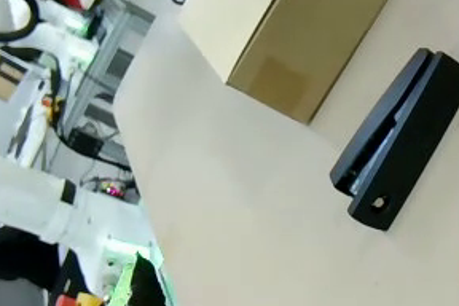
The physical width of the black stapler comes out to 5.1 cm.
Taking its longest dimension, the black stapler measures about 11.8 cm.
